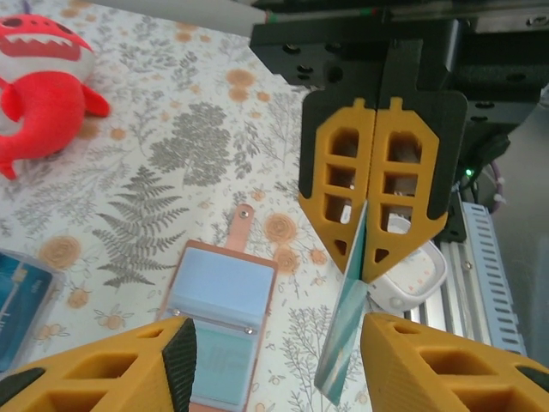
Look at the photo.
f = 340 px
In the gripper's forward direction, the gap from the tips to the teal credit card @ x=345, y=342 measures 11 mm.
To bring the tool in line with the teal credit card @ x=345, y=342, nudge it right.
